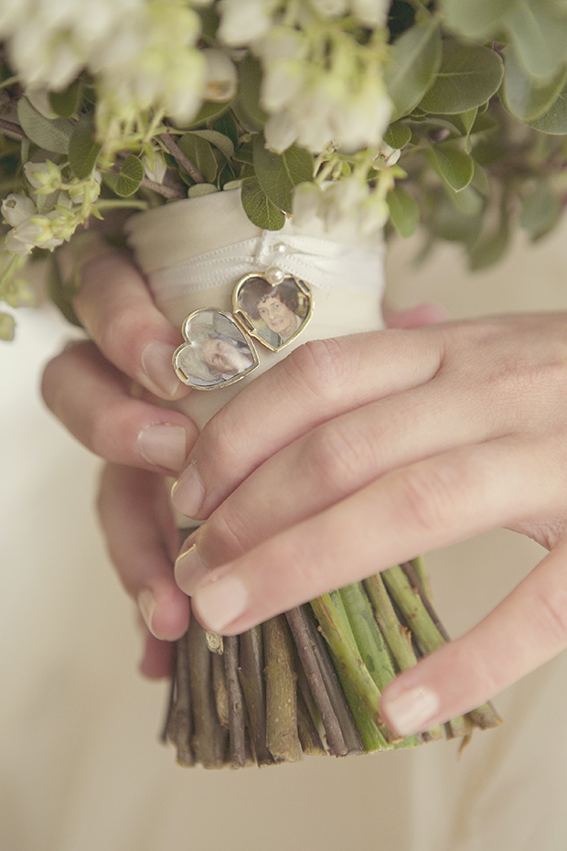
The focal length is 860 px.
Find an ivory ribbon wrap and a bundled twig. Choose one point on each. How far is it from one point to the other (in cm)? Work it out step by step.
Ivory ribbon wrap: at (240, 248), depth ≈ 19.1 cm
Bundled twig: at (308, 678), depth ≈ 18.8 cm
Gap in the image plane ≈ 9.6 cm
Depth gap = 19.1 - 18.8 = 0.3 cm
Distance = sqrt(gap in the image plane^2 + depth gap^2) = sqrt(9.6^2 + 0.3^2) = 9.6 cm
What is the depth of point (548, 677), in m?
0.24
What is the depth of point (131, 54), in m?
0.12
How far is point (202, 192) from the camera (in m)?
0.19
